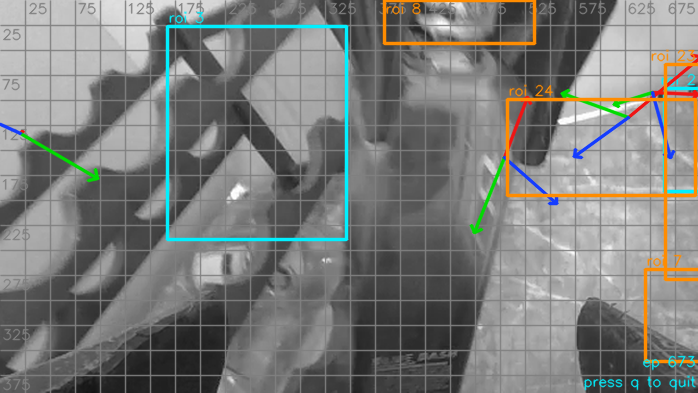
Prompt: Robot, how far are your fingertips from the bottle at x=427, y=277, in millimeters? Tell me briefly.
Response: Straight-line range from the fingertips to the bottle at x=427, y=277: 108 mm.

